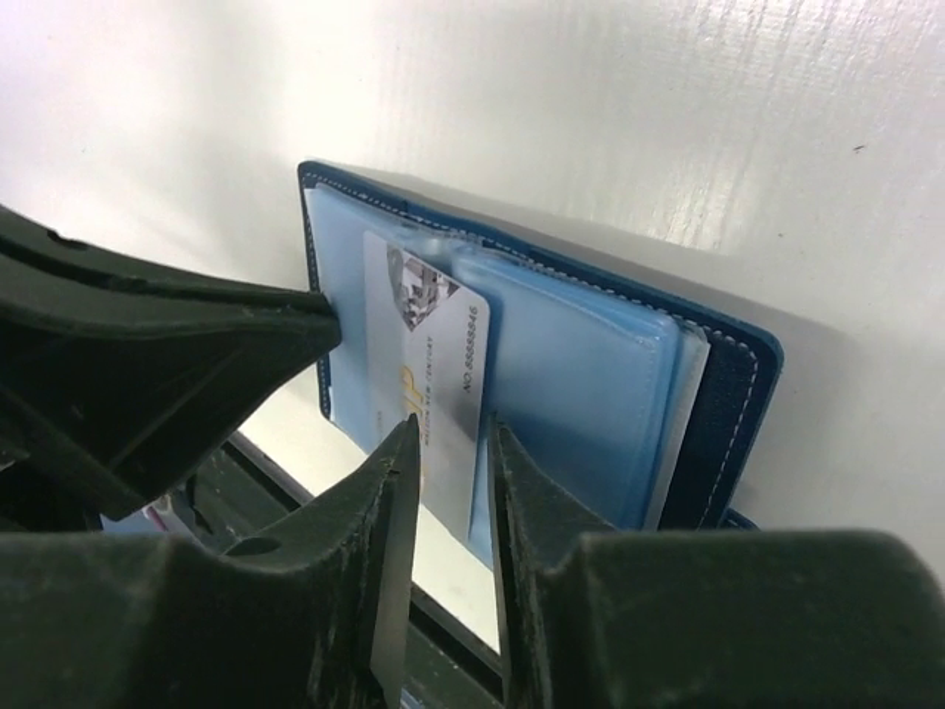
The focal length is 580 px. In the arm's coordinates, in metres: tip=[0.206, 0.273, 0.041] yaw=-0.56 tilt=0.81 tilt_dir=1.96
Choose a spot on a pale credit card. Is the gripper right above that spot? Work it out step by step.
Pale credit card: at (428, 324)
Going straight down, the gripper lands at: (475, 420)
Gap right in the picture ≈ -0.016 m
Gap up in the picture ≈ 0.023 m
Picture right, in the arm's axes = (cos(yaw), sin(yaw)) = (cos(-0.56), sin(-0.56)) = (0.847, -0.531)
Picture up, in the arm's axes = (-sin(yaw), cos(yaw)) = (0.531, 0.847)
Move = gap right * picture right + gap up * picture up = -0.016 * (0.847, -0.531) + 0.023 * (0.531, 0.847) = (-0.001, 0.028) m
Goal = tip + move = (0.206, 0.273) + (-0.001, 0.028) = (0.205, 0.301) m
Length of the move = sqrt((-0.001)^2 + 0.028^2) = 0.028 m
Lined up (within 0.02 m)? 0.028 >= 0.02, so no
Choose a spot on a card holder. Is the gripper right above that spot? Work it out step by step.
Card holder: at (743, 365)
Going straight down, the gripper lands at: (475, 420)
Gap right in the picture ≈ 0.062 m
Gap up in the picture ≈ 0.032 m
Picture right, in the arm's axes = (cos(yaw), sin(yaw)) = (cos(-0.56), sin(-0.56)) = (0.847, -0.531)
Picture up, in the arm's axes = (-sin(yaw), cos(yaw)) = (0.531, 0.847)
Move = gap right * picture right + gap up * picture up = 0.062 * (0.847, -0.531) + 0.032 * (0.531, 0.847) = (0.070, -0.006) m
Goal = tip + move = (0.206, 0.273) + (0.070, -0.006) = (0.276, 0.267) m
Length of the move = sqrt(0.070^2 + (-0.006)^2) = 0.070 m
Lined up (within 0.02 m)? 0.070 >= 0.02, so no
